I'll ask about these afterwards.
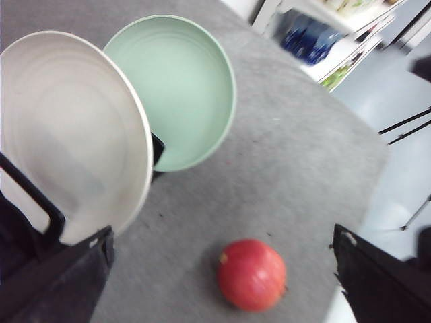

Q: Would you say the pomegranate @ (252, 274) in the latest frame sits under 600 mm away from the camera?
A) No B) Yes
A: B
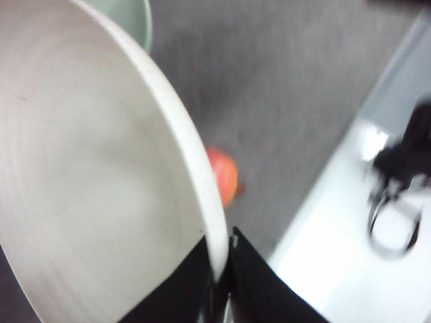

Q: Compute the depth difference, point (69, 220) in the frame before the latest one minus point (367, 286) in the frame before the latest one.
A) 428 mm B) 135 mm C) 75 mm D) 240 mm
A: D
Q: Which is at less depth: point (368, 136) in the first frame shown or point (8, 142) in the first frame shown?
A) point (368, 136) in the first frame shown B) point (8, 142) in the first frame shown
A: B
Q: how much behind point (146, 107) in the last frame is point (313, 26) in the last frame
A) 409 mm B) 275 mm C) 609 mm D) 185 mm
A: A
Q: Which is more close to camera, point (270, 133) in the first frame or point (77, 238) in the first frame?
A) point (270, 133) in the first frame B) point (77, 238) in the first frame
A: B
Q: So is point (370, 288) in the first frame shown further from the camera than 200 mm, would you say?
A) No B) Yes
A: A
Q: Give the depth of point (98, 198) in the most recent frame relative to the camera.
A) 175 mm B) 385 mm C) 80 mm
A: A
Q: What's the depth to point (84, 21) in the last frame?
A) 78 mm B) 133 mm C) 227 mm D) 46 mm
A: B
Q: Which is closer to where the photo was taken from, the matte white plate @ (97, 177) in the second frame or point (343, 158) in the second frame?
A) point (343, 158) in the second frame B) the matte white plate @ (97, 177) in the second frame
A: B
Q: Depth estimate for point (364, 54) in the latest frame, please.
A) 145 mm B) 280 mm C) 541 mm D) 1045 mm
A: C
